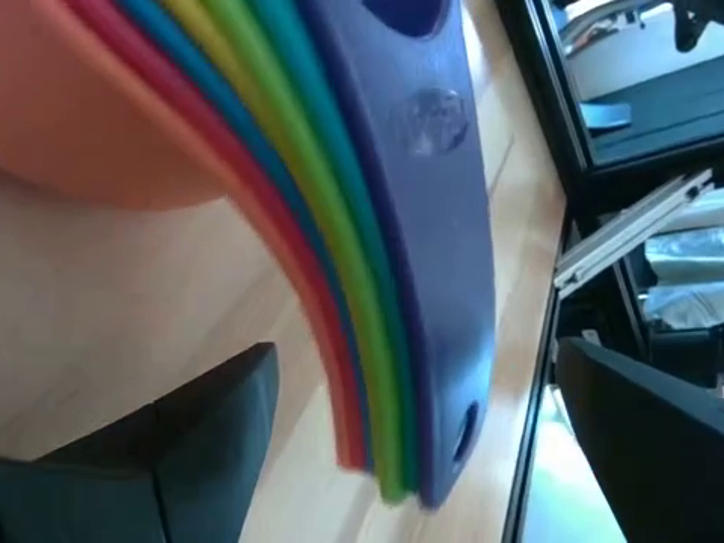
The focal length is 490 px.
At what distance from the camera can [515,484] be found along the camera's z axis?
0.864 feet

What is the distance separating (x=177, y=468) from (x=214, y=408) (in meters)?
0.01

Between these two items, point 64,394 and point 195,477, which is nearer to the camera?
point 195,477

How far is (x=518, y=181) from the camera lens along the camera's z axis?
0.36 m

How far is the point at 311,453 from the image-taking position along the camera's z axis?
13.9 cm

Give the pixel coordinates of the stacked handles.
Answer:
[398, 225]

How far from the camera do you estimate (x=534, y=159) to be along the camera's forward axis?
419 mm

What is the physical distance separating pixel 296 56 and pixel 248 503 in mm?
75

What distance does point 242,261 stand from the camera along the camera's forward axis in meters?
0.13

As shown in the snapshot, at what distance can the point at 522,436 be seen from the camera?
11.29 inches

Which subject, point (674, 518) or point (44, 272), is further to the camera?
point (44, 272)

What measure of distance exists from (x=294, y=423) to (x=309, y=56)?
4.03 inches

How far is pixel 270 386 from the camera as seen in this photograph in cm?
9.9

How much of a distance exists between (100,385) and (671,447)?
0.326 ft

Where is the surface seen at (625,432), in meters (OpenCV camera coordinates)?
(0.045, 0.027, 0.081)

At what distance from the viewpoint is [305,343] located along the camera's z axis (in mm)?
146

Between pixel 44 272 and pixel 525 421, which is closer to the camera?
pixel 44 272

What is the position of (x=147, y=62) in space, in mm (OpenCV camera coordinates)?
(-28, -27, 64)
